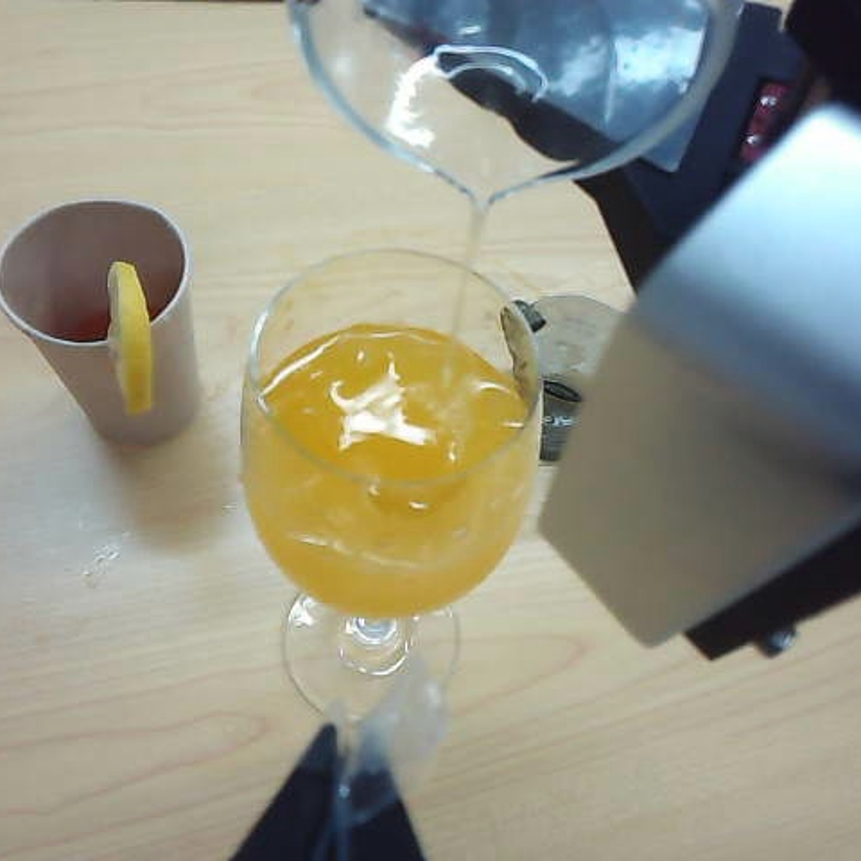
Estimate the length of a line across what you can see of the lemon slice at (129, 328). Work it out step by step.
Real size ~ 5.3 cm
Endpoints: (126, 262), (134, 414)
Size in the image = sqrt((134 - 126)**2 + (414 - 262)**2) = 152 px
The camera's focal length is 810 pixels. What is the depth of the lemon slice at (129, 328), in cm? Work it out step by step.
Depth = focal length * real size / size in the image = 810 * 5.3 / 152 = 28.2 cm
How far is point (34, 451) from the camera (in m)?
0.375
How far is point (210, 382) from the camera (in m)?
0.402
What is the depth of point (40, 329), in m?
0.343
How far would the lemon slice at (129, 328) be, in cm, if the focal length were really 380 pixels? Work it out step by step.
Depth = focal length * real size / size in the image = 380 * 5.3 / 152 = 13.2 cm
